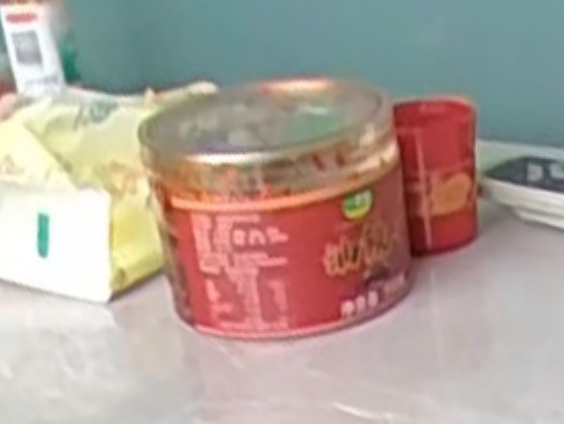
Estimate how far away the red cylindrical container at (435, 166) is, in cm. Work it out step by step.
Endpoints: (433, 97), (447, 252)
Real span ~ 6.7 cm
Apparent span = sqrt((447 - 433)**2 + (252 - 97)**2) = 156 px
Focal length ~ 1370 px
Distance = focal length * real span / apparent span = 1370 * 6.7 / 156 = 58.8 cm
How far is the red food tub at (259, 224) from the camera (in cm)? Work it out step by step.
Endpoints: (155, 203), (406, 203)
Real span ~ 10.3 cm
Apparent span = 406 - 155 = 251 px
Distance = focal length * real span / apparent span = 1370 * 10.3 / 251 = 56.2 cm
